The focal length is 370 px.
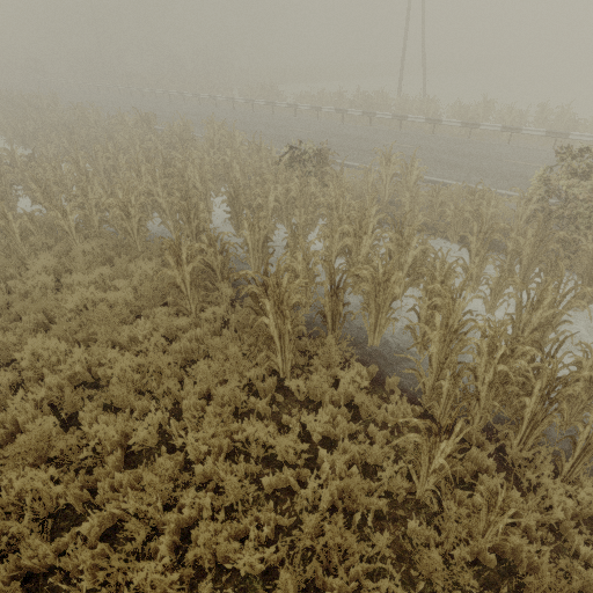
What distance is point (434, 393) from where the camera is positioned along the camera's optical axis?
18.1ft

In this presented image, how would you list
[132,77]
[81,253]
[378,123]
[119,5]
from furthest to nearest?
[119,5]
[132,77]
[378,123]
[81,253]

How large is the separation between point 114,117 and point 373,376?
22.3 metres

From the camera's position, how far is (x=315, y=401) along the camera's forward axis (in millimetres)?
5921

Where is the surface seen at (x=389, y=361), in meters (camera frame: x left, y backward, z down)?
(-1.71, -6.59, 1.19)

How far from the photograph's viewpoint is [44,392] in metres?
5.97

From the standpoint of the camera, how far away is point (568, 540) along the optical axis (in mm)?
4044

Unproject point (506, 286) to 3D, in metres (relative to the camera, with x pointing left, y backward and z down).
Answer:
(-4.19, -7.10, -0.19)

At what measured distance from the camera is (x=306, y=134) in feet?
65.8

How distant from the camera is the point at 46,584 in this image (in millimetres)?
4116

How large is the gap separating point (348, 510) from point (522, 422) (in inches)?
95.5

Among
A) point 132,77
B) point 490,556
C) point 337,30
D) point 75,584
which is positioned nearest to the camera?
point 490,556

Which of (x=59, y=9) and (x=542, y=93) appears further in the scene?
(x=59, y=9)

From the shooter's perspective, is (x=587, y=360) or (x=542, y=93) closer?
(x=587, y=360)

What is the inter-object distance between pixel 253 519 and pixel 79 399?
349 cm

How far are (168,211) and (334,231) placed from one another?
223 inches

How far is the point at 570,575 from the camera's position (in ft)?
12.2

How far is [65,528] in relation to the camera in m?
4.58

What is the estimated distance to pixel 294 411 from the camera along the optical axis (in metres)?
5.67

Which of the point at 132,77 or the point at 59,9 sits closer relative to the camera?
the point at 132,77

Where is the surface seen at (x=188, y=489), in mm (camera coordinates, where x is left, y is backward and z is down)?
(1278, -4486, 2310)

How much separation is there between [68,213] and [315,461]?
28.2 feet
